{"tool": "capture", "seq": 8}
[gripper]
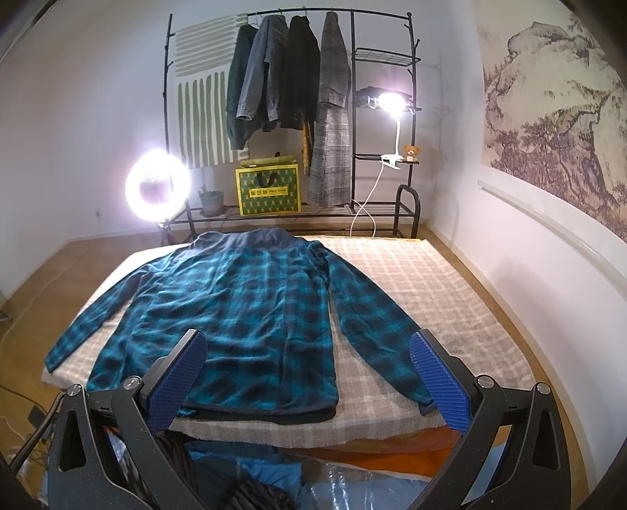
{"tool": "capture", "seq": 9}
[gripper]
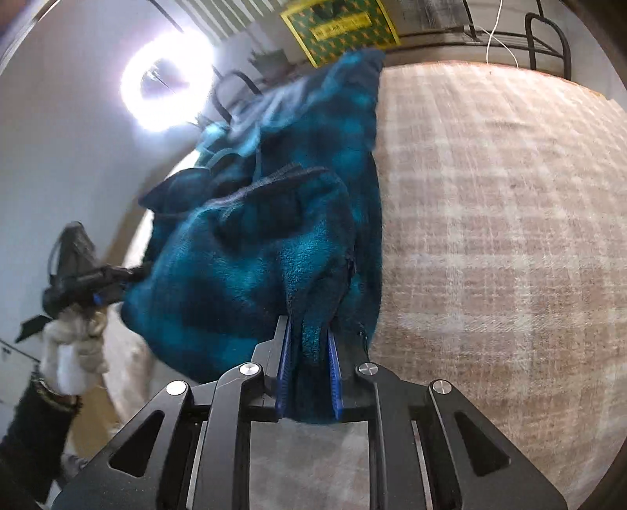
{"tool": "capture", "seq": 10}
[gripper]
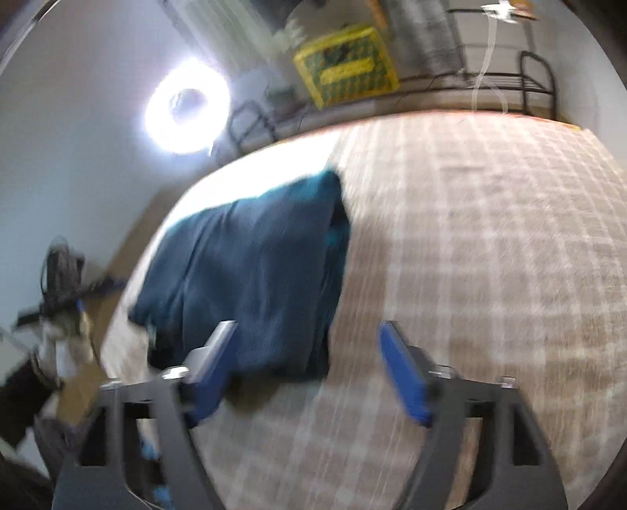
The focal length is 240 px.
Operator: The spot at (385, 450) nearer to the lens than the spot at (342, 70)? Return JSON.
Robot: {"value": true}
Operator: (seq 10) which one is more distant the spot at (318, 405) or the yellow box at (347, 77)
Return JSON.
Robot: {"value": "yellow box at (347, 77)"}
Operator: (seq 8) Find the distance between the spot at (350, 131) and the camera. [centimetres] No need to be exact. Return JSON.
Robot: {"value_cm": 124}
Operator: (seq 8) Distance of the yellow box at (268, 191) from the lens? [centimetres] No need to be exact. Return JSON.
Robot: {"value_cm": 118}
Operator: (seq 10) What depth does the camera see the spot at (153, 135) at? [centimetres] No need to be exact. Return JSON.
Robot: {"value_cm": 58}
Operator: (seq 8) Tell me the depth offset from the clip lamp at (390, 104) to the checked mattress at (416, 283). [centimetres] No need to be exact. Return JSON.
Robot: {"value_cm": -24}
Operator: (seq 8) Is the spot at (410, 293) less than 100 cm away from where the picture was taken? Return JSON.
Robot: {"value": true}
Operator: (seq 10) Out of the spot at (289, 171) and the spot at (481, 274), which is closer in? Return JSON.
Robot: {"value": "spot at (481, 274)"}
